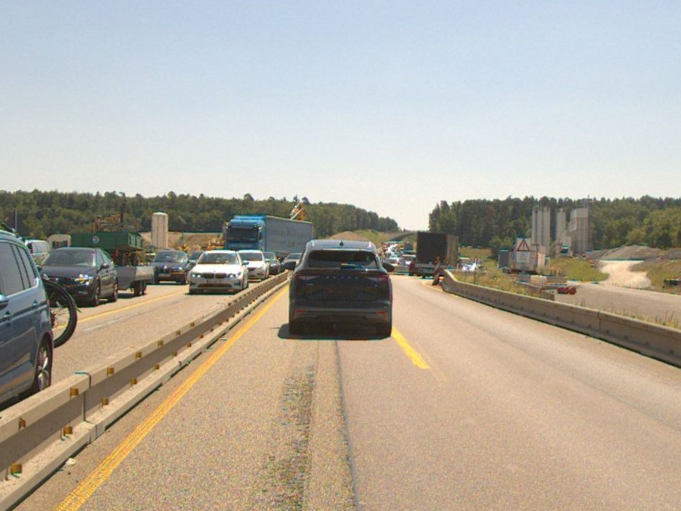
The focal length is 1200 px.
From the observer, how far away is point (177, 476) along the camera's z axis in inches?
319

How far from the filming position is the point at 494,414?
11.3 metres

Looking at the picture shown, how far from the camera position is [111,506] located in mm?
7061

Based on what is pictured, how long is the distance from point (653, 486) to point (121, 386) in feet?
17.0

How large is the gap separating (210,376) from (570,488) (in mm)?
6959

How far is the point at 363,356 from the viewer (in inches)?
667

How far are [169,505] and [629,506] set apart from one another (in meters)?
2.77

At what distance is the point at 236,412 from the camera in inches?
440

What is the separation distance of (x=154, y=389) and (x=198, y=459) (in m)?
4.11

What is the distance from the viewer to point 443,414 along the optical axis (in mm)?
11224

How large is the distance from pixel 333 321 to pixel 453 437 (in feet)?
33.1

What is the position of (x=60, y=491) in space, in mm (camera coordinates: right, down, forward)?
(-1737, 1398, 7526)

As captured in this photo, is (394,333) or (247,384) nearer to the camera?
(247,384)

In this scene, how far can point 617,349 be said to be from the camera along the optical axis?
801 inches

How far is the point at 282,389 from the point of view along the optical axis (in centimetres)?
1302

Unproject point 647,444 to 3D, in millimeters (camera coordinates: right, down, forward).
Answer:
(2492, 1463, 9760)

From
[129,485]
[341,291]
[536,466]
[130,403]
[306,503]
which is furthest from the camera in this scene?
[341,291]

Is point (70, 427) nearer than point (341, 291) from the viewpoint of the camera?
Yes

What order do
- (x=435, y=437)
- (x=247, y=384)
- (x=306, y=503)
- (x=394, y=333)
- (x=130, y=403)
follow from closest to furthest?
1. (x=306, y=503)
2. (x=435, y=437)
3. (x=130, y=403)
4. (x=247, y=384)
5. (x=394, y=333)

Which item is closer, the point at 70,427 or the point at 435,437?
the point at 70,427

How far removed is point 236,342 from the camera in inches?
759

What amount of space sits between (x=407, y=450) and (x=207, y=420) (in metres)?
2.21

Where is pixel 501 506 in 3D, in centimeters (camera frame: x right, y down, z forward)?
(97, 143, 722)
